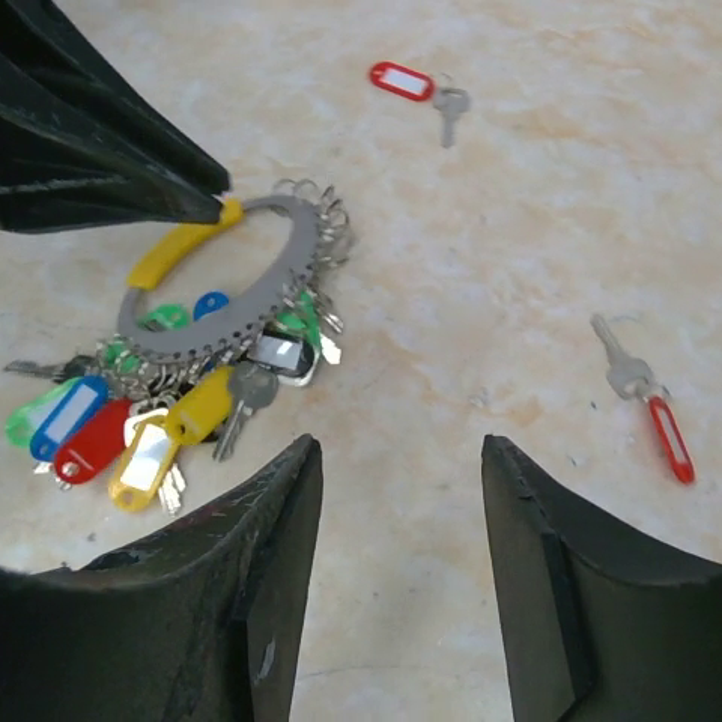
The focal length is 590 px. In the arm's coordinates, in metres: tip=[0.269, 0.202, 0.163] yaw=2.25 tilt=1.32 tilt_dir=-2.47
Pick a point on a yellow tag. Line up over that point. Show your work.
Yellow tag: pixel (205, 406)
Spot straight below the gripper: (392, 543)
Gap right in the picture ≈ -0.093 m
Gap up in the picture ≈ 0.060 m
Picture right, in the arm's axes = (cos(yaw), sin(yaw)) = (cos(2.25), sin(2.25)) = (-0.628, 0.778)
Picture up, in the arm's axes = (-sin(yaw), cos(yaw)) = (-0.778, -0.628)
Move = gap right · picture right + gap up · picture up = -0.093 · (-0.628, 0.778) + 0.060 · (-0.778, -0.628) = (0.012, -0.110) m
Target = tip + move = (0.269, 0.202) + (0.012, -0.110) = (0.281, 0.092) m
Distance to move = √(0.012² + (-0.110)²) = 0.111 m
Lined up before moving (within 0.02 m)? 0.111 ≥ 0.02, so no
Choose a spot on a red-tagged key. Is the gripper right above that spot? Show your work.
Red-tagged key: pixel (95, 447)
Spot straight below the gripper: (392, 543)
Gap right in the picture ≈ -0.146 m
Gap up in the picture ≈ 0.041 m
Picture right, in the arm's axes = (cos(yaw), sin(yaw)) = (cos(2.25), sin(2.25)) = (-0.628, 0.778)
Picture up, in the arm's axes = (-sin(yaw), cos(yaw)) = (-0.778, -0.628)
Move = gap right · picture right + gap up · picture up = -0.146 · (-0.628, 0.778) + 0.041 · (-0.778, -0.628) = (0.060, -0.139) m
Target = tip + move = (0.269, 0.202) + (0.060, -0.139) = (0.329, 0.063) m
Distance to move = √(0.060² + (-0.139)²) = 0.151 m
Lined up (within 0.02 m)? 0.151 ≥ 0.02, so no
